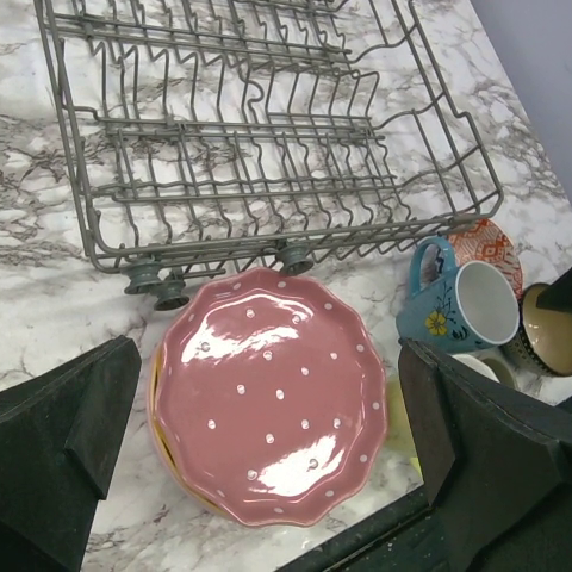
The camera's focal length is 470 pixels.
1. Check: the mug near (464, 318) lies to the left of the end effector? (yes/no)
no
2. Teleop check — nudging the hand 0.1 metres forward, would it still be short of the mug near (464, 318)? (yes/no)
yes
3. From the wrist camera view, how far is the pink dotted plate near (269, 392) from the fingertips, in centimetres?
The fingertips are 22.8 centimetres from the pink dotted plate near (269, 392).
